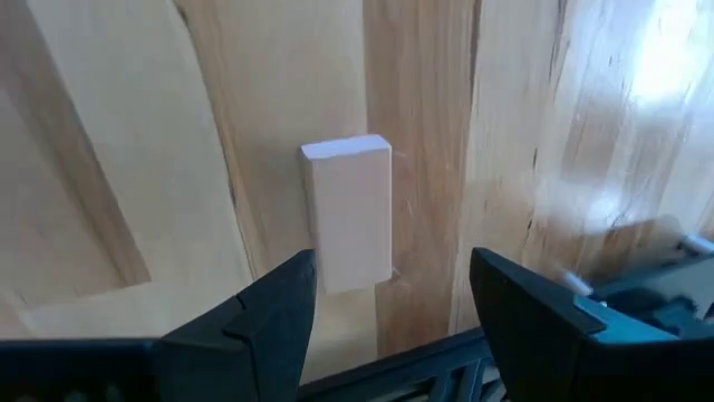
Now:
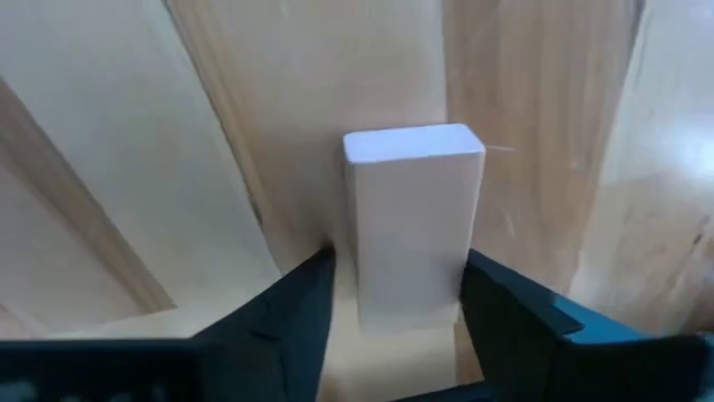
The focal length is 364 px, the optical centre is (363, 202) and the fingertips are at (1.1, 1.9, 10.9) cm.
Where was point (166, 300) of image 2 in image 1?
[144, 274]
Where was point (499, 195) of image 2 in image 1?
[403, 189]
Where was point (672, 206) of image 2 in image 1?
[510, 200]
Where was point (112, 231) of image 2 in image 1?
[113, 207]
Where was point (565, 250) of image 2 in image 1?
[449, 231]
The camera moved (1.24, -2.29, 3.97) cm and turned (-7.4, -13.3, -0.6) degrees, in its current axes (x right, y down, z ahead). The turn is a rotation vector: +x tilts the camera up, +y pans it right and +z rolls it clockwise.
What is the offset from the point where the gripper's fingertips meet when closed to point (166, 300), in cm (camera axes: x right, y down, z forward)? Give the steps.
Same point in image 1: (144, 274)
Lens distortion: small
With the camera's turn undone = (144, 274) rotated by (7.4, 13.3, 0.6) degrees = (249, 220)
Disparity in x = 249 - 166 = 83 px
Pixels from centre = 249 - 363 = -114 px
Depth = (focal length * move right - pixels from centre * move ahead) / disparity = (364 * 1.24 - (-114) * 3.97) / 83 = (451.36 - (-452.58)) / 83 = 903.94 / 83 = 10.9 cm
Right of the camera = (x - centre x) * depth / focal length = (166 - 363) * 10.9 / 364 = -5.9 cm
Down from the camera = (y - centre y) * depth / focal length = (300 - 202) * 10.9 / 364 = 2.9 cm
From the fingertips = (right, down, depth) - fingertips = (-5.9, 2.9, 10.9) - (1.1, 1.9, 10.9) = (-7.0, 1.0, 0.0) cm
Between the fingers? no
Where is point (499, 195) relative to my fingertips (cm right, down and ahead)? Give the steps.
Same point in image 1: (403, 189)
Lens distortion: small
With the camera's turn undone = (403, 189) rotated by (7.4, 13.3, 0.6) degrees = (494, 140)
Disparity in y = 140 - 195 = -55 px
Pixels from centre = 140 - 202 = -62 px
Depth = (focal length * move down - pixels from centre * move ahead) / disparity = (364 * (-2.29) - (-62) * 3.97) / (-55) = (-833.56 - (-246.14)) / (-55) = -587.42 / (-55) = 10.7 cm
Right of the camera = (x - centre x) * depth / focal length = (499 - 363) * 10.7 / 364 = 4.0 cm
Down from the camera = (y - centre y) * depth / focal length = (195 - 202) * 10.7 / 364 = -0.2 cm
From the fingertips = (right, down, depth) - fingertips = (4.0, -0.2, 10.7) - (1.1, 1.9, 10.9) = (2.9, -2.1, -0.2) cm
Between the fingers? no
